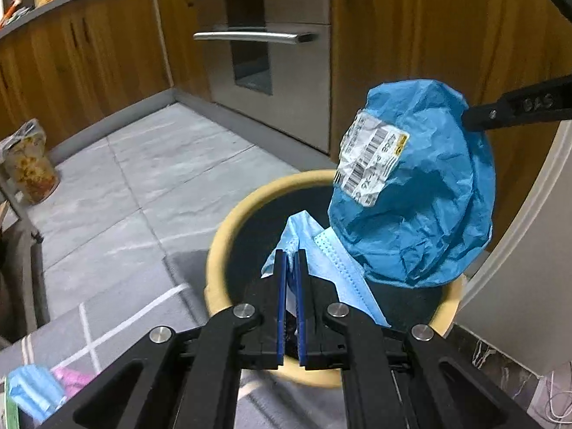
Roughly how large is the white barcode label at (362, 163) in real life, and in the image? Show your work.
True size ≈ 7.2 cm
Edge pixels: (347, 195), (384, 122)
Size in the image = √((384 − 347)² + (195 − 122)²) = 82 px
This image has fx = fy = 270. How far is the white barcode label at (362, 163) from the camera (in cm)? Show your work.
Distance = focal length × true size ÷ size in the image = 270 × 7.2 ÷ 82 = 23.7 cm
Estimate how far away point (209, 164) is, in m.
0.857
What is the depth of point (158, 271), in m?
0.279
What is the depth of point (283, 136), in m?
0.768
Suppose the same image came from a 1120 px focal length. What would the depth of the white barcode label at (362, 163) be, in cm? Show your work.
Distance = focal length × true size ÷ size in the image = 1120 × 7.2 ÷ 82 = 98.3 cm
